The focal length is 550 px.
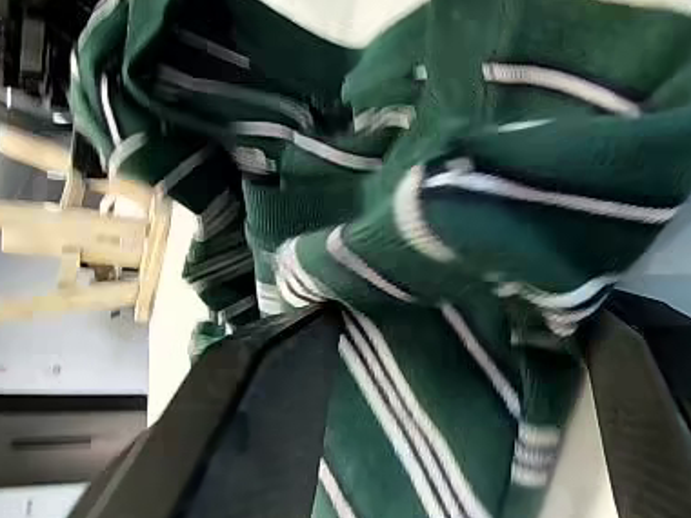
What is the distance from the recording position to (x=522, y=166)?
0.239ft

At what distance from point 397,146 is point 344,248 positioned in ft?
0.143

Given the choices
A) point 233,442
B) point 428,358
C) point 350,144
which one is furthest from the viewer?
point 350,144

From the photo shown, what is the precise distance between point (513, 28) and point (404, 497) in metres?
0.088

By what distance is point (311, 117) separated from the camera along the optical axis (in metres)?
0.155

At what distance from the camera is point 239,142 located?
6.14 inches

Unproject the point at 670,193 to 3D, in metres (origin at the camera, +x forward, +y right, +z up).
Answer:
(0.072, 0.045, 0.009)

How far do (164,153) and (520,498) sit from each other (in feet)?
0.412

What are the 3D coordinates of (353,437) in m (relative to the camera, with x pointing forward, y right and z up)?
(0.110, 0.002, -0.036)

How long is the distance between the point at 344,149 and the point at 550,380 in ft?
0.254

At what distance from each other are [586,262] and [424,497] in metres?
0.059

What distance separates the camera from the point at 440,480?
0.344 feet

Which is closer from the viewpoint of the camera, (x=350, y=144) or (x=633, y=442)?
(x=633, y=442)

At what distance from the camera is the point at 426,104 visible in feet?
0.323

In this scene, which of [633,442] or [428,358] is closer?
[633,442]

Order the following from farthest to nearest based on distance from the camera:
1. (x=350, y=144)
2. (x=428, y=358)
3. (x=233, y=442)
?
(x=350, y=144)
(x=428, y=358)
(x=233, y=442)

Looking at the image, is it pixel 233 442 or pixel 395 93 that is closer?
pixel 233 442

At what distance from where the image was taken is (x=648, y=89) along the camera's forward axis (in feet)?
0.235

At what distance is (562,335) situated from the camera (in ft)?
0.273

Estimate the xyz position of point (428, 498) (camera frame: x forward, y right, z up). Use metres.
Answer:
(0.106, 0.016, -0.048)

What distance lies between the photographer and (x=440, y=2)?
92mm

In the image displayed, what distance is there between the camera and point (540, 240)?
75mm
